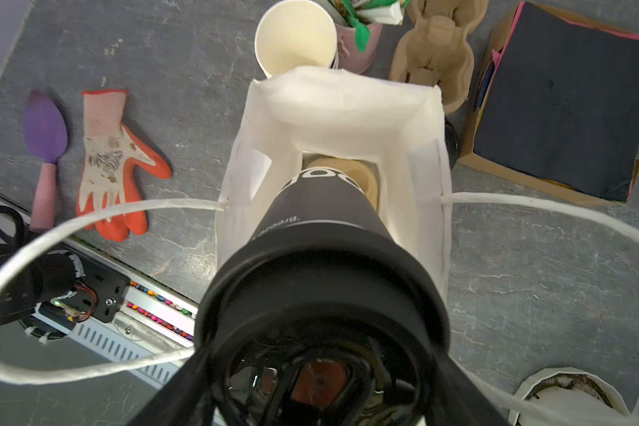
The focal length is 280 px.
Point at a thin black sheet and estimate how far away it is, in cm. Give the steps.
Position in the image: (578, 81)
Opposite edges: (548, 178), (598, 30)
Size in the image = √((598 - 548)² + (178 - 30)²) = 156 px
Physical size ≈ 19.6 cm
Distance = focal length × physical size / size in the image = 280 × 19.6 / 156 = 35.2 cm
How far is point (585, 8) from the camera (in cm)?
42.7
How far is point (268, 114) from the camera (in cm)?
19.0
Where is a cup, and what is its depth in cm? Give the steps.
Position in the image: (295, 40)
Opposite edges: (254, 41), (335, 29)
Size in the image = √((335 - 254)² + (41 - 29)²) = 82 px
Physical size ≈ 8.7 cm
Distance = focal length × physical size / size in the image = 280 × 8.7 / 82 = 29.7 cm
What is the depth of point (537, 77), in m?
0.37
